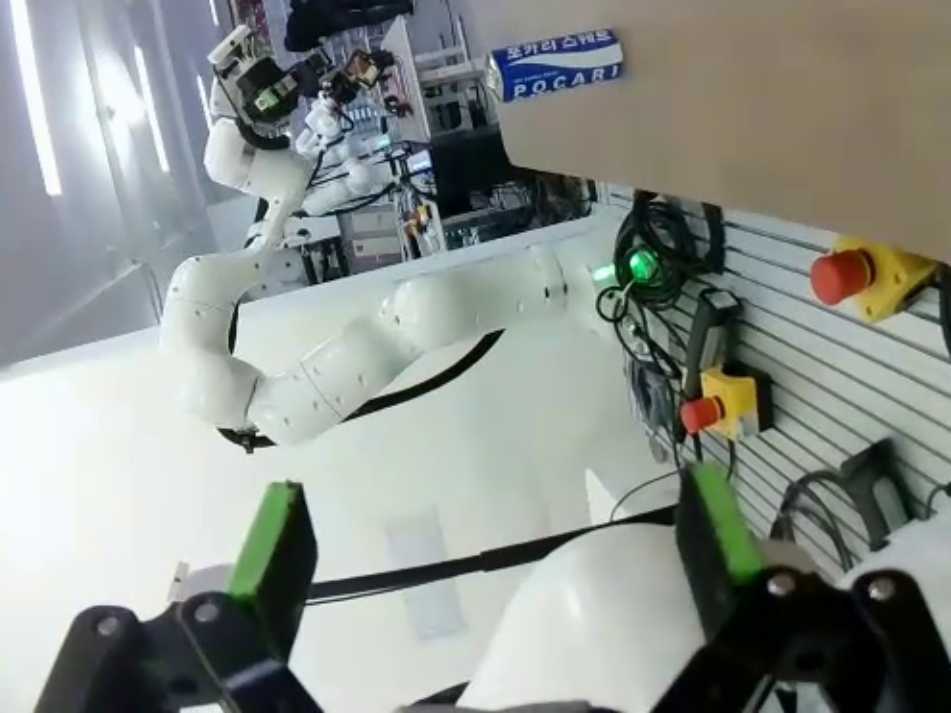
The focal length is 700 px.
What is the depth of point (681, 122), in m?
0.579
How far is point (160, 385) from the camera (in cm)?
201.1
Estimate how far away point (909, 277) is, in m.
0.404
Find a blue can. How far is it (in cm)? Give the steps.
Pixel: (556, 66)
Opposite edges: (552, 39), (562, 90)
Apparent size = √((562 - 552)² + (90 - 39)²) = 52 px
Actual size ≈ 5.0 cm
Depth = focal length × actual size / apparent size = 700 × 5.0 / 52 = 67.3 cm
